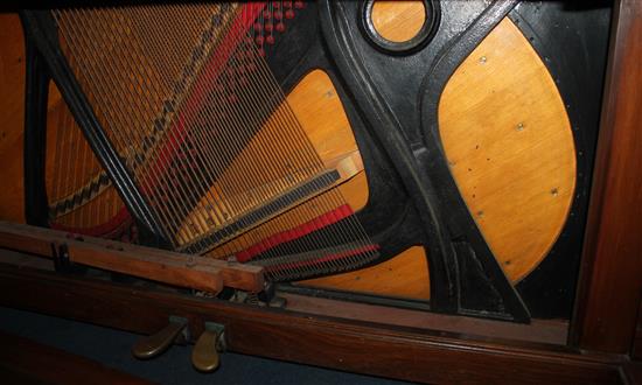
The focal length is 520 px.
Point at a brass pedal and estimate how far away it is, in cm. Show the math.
Position in the image: (161, 340)
Edges: (134, 356), (186, 323)
Size in pixels = √((186 − 134)² + (356 − 323)²) = 62 px
Real size ≈ 9.5 cm
Depth = focal length × real size ÷ size in pixels = 520 × 9.5 ÷ 62 = 79.7 cm
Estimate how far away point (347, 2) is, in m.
0.769
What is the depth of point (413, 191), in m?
0.813
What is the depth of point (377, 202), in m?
0.855
